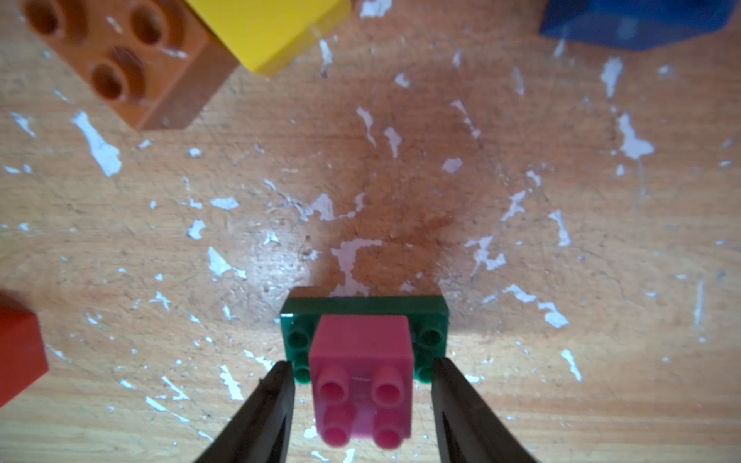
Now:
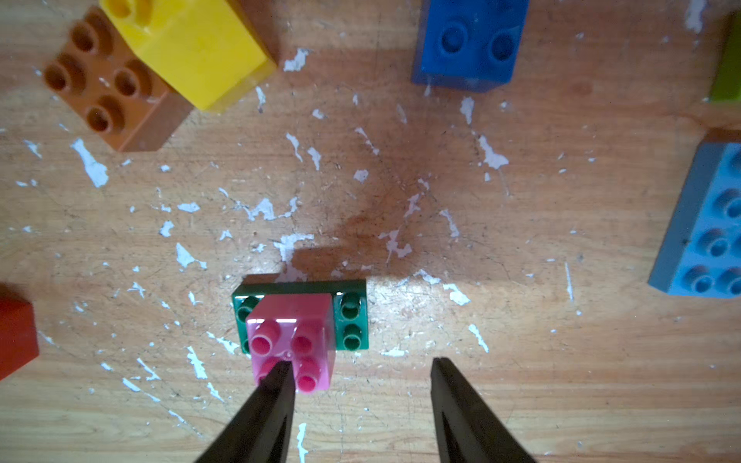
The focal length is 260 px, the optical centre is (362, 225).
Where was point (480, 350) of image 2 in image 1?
[571, 378]
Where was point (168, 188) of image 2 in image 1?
[199, 179]
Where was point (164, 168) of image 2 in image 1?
[194, 152]
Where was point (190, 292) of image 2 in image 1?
[225, 305]
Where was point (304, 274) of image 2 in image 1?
[366, 287]
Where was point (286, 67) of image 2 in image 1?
[364, 12]
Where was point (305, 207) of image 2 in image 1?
[374, 206]
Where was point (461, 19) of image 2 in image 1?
out of view
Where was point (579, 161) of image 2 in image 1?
out of view
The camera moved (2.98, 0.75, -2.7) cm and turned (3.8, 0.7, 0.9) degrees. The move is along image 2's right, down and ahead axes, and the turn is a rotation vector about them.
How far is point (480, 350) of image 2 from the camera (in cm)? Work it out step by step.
Match in image 1: (571, 378)
Lens distortion: small, but non-square pixels can throw off triangulation
Depth by eye: about 14.1 cm
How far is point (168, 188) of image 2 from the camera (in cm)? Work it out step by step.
Match in image 1: (199, 179)
Lens distortion: small
With the camera's turn undone = (199, 179) rotated by (-3.8, -0.7, -0.9) degrees = (195, 199)
Shift in x = 195 - 168 = 27 px
Pixels from centre = 195 - 362 = -167 px
Depth = (focal length * move right - pixels from centre * move ahead) / shift = (260 * 2.98 - (-167) * (-2.7)) / 27 = (774.8 - 450.9) / 27 = 323.9 / 27 = 12.0 cm
